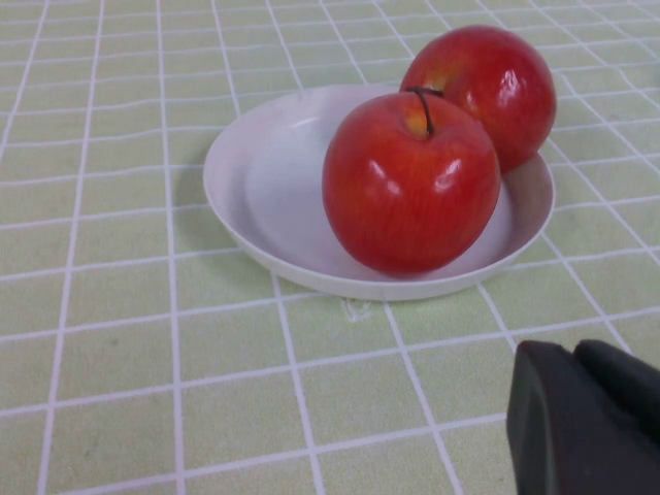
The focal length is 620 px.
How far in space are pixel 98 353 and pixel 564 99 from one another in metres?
0.344

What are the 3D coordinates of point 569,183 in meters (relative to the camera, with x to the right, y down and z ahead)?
(0.140, -0.042, 0.361)

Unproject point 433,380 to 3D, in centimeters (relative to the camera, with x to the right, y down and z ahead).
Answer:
(4.5, 5.2, 25.9)

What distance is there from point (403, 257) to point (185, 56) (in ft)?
0.968

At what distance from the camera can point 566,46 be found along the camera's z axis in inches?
19.47

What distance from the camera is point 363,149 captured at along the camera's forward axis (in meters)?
0.260

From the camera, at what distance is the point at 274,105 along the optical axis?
1.263 ft

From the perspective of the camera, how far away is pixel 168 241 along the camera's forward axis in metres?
0.322

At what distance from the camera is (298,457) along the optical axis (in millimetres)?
233

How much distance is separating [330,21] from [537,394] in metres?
0.490

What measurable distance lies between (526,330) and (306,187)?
0.145 metres

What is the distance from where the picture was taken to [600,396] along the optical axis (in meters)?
0.089

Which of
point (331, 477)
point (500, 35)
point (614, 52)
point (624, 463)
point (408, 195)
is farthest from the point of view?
point (614, 52)

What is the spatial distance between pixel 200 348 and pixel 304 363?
0.046 metres

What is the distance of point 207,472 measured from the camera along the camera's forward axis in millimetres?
228

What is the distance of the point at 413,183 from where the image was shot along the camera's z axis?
0.830ft

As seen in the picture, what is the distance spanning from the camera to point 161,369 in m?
0.262

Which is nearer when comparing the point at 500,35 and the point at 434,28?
the point at 500,35

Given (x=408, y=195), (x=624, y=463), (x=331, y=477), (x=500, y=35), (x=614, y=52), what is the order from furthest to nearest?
(x=614, y=52)
(x=500, y=35)
(x=408, y=195)
(x=331, y=477)
(x=624, y=463)

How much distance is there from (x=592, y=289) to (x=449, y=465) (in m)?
0.122

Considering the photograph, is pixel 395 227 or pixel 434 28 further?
pixel 434 28

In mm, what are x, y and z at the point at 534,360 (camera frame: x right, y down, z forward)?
(34, 17, 103)

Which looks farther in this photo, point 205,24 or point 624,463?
point 205,24
